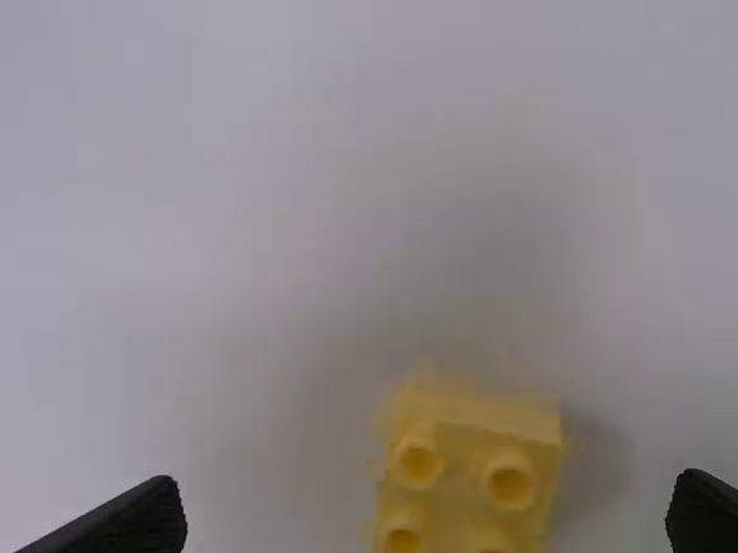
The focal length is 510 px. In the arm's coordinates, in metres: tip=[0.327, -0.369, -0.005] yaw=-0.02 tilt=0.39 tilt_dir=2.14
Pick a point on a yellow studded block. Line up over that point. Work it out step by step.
Yellow studded block: pixel (456, 514)
Spot straight below the gripper: (427, 500)
Offset right in the picture ≈ 0.005 m
Offset up in the picture ≈ -0.003 m
Picture right, in the arm's axes = (cos(yaw), sin(yaw)) = (cos(-0.02), sin(-0.02)) = (1.000, -0.020)
Picture up, in the arm's axes = (-sin(yaw), cos(yaw)) = (0.020, 1.000)
Move = offset right × picture right + offset up × picture up = 0.005 × (1.000, -0.020) + (-0.003) × (0.020, 1.000) = (0.005, -0.003) m
Goal = tip + move = (0.327, -0.369) + (0.005, -0.003) = (0.332, -0.372) m
Distance to move = √(0.005² + (-0.003)²) = 0.006 m
Lined up already (within 0.02 m)? 0.006 < 0.02, so yes
